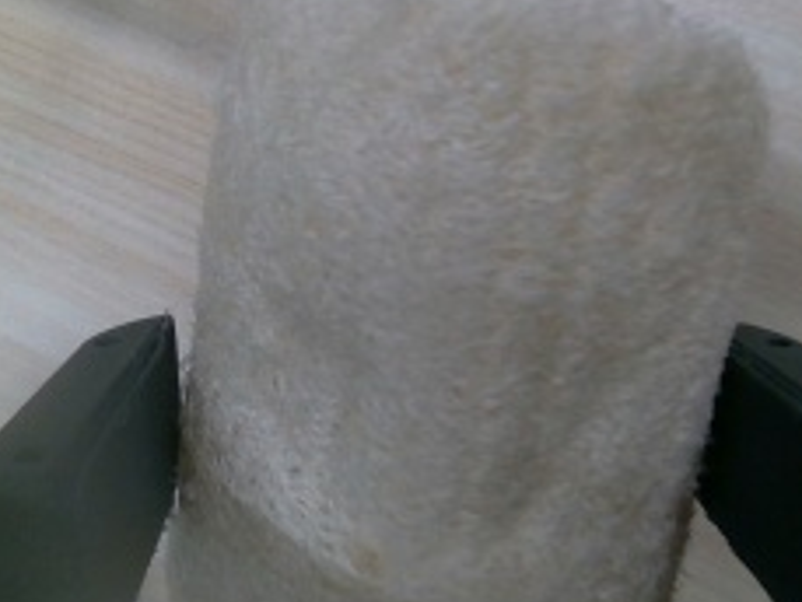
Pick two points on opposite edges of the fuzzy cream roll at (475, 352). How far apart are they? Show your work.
Physical span ≈ 5.1 cm
Edge pixels: (195, 310), (711, 388)
Span in pixels = √((711 − 195)² + (388 − 310)²) = 522 px
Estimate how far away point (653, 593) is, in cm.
7.7
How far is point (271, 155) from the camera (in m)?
0.067
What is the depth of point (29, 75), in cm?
13.2
